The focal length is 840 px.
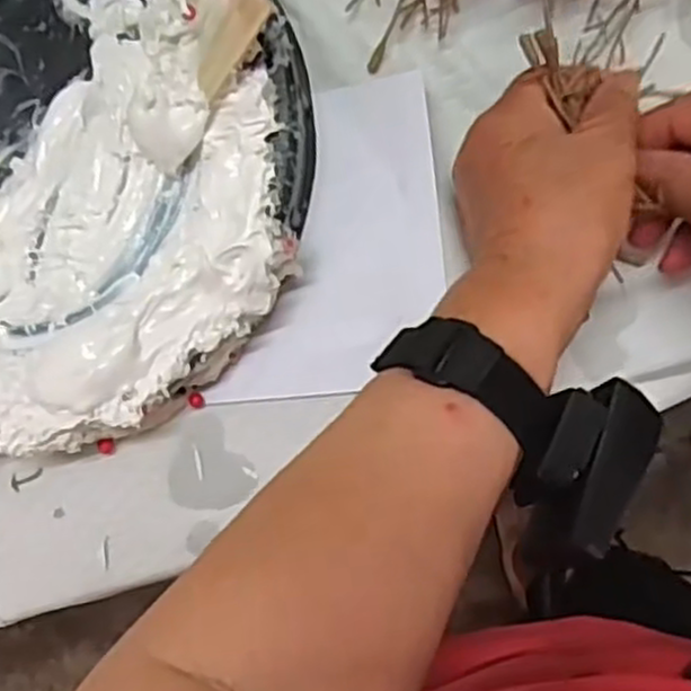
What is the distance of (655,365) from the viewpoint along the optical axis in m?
0.422

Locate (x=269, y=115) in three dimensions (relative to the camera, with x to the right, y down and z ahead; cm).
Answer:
(-3.4, -10.1, 37.3)

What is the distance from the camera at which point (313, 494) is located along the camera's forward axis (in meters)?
0.258

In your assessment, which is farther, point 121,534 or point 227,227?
point 121,534

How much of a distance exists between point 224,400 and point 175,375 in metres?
0.050

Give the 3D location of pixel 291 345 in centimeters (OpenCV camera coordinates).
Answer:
(-2.8, 0.0, 42.2)

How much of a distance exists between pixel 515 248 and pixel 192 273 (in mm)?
141

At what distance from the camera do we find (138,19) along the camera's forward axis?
1.274 ft

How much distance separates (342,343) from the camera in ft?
1.376

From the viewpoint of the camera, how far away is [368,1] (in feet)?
1.357

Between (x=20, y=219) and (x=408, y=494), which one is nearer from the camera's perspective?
(x=408, y=494)

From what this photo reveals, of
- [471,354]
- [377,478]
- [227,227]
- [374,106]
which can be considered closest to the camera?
[377,478]

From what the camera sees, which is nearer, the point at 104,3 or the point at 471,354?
the point at 471,354

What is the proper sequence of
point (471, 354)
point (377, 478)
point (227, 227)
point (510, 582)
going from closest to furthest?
point (377, 478) < point (471, 354) < point (227, 227) < point (510, 582)

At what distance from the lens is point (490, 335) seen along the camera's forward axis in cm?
29.9

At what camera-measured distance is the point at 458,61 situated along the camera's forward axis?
1.387ft

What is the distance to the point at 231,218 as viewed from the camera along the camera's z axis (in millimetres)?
367

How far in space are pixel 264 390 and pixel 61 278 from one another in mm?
114

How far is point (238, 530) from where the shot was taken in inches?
10.22

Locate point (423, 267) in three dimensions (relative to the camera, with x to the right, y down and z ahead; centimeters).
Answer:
(3.6, -3.7, 40.9)

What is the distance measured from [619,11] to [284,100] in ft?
0.529

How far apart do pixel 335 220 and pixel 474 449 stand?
0.171m

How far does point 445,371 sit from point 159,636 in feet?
0.424
